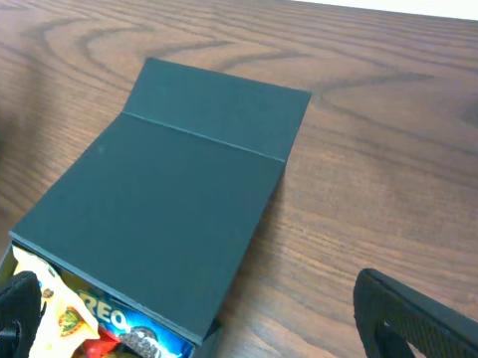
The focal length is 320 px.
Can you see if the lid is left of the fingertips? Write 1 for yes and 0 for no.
1
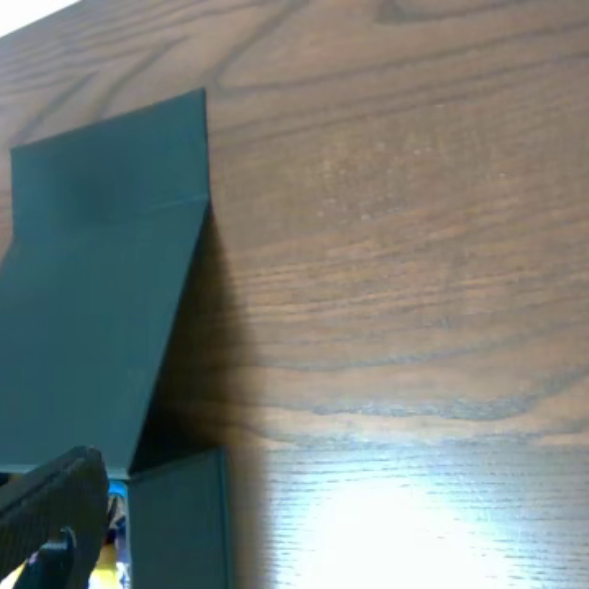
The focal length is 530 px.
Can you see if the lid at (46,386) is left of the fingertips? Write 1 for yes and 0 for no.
1
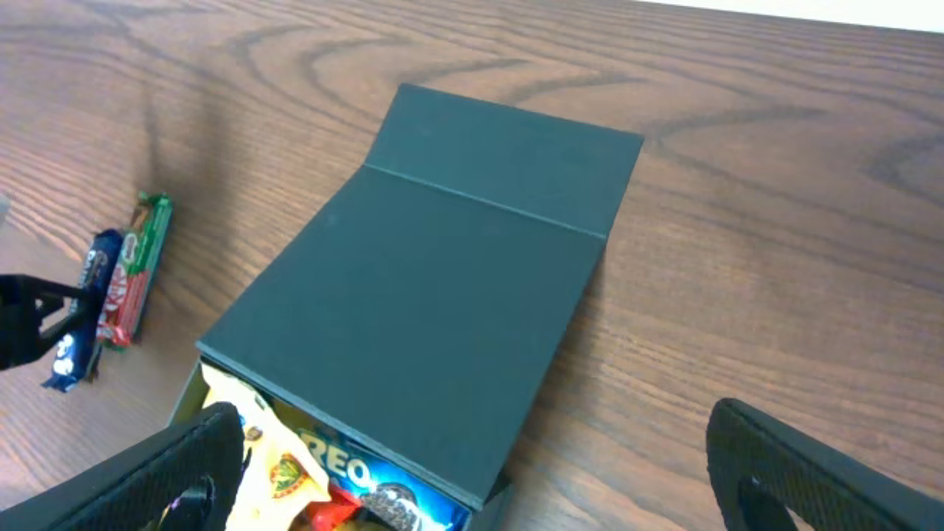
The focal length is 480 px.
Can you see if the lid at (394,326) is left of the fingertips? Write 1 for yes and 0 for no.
1
